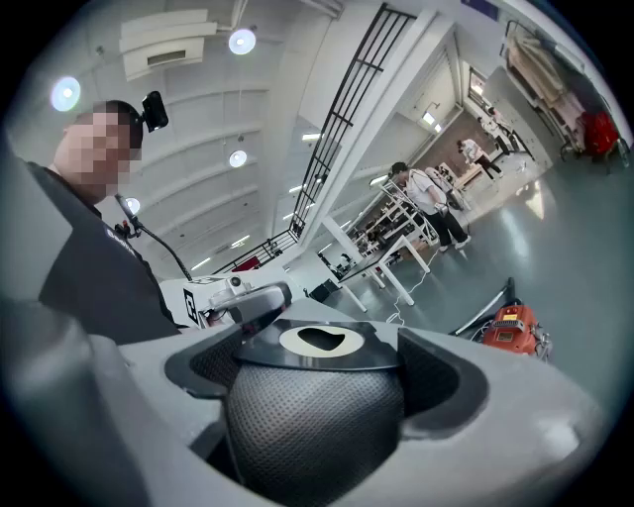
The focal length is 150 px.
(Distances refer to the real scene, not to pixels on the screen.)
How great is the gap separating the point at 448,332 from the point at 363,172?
3.83 m

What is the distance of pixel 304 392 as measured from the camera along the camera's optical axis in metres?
0.07

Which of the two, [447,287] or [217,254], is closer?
[447,287]

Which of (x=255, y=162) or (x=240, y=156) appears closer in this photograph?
(x=240, y=156)

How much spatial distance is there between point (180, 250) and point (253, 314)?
24.258ft

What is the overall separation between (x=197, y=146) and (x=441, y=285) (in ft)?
19.38

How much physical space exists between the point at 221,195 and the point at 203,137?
2290 mm

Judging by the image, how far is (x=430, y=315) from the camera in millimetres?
1201

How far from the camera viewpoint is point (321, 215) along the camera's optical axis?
423.7cm

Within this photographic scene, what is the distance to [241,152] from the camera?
3038mm

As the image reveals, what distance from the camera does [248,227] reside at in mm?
7128

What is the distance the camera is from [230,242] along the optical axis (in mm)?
6888

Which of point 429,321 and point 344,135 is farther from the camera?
point 344,135

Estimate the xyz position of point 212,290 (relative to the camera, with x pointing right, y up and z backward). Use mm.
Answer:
(-158, -56, -192)

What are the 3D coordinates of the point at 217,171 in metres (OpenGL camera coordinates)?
(-3.168, 2.555, -3.828)

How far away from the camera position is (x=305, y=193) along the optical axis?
4.29 meters

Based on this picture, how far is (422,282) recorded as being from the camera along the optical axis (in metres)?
1.83
